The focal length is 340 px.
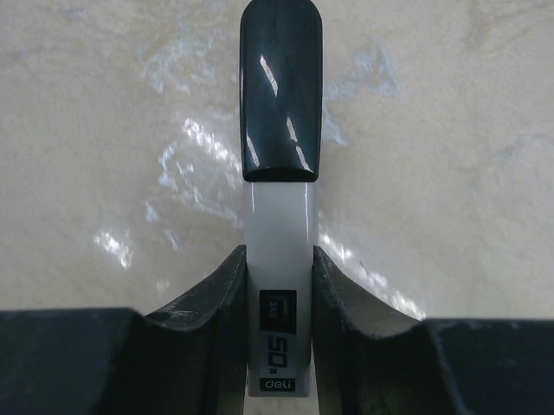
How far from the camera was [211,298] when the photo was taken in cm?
8.7

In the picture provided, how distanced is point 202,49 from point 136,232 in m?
0.10

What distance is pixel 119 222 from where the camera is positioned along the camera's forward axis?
16.6 centimetres

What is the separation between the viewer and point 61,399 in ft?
0.10

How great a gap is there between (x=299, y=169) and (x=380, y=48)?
106 mm

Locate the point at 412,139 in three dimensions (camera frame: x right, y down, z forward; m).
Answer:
(0.065, -0.037, 0.173)

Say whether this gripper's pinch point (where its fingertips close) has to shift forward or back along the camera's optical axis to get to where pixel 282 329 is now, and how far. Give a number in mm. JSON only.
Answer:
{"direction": "back", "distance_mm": 32}

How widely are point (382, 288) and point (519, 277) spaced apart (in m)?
0.07

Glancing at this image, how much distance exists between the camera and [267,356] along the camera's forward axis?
0.12 meters

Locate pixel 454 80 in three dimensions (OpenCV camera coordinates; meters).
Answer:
(0.088, -0.068, 0.175)

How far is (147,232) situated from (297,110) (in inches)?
3.96

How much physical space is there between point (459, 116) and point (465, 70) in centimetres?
2.5

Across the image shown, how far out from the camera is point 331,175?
170 mm

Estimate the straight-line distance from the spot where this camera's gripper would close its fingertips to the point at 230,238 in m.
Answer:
0.03

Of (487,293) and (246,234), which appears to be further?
(487,293)

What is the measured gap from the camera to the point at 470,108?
174 millimetres

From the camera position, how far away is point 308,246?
0.12m

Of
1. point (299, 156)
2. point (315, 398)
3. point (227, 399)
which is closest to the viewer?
point (227, 399)

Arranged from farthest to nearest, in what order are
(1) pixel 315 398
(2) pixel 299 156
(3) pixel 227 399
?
(1) pixel 315 398, (2) pixel 299 156, (3) pixel 227 399

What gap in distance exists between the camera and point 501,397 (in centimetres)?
2.9

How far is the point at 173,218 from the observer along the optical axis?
0.17 meters

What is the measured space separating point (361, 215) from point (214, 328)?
12.0 cm

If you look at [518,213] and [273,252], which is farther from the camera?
[518,213]

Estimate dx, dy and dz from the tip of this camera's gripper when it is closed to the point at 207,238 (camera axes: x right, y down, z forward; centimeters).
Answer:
(-3.6, -0.5, 1.7)

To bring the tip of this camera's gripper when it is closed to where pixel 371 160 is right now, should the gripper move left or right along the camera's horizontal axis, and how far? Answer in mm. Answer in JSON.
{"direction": "right", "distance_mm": 46}

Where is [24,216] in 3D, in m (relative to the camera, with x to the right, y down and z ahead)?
(-0.127, 0.002, 0.164)

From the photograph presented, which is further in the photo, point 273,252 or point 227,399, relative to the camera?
point 273,252
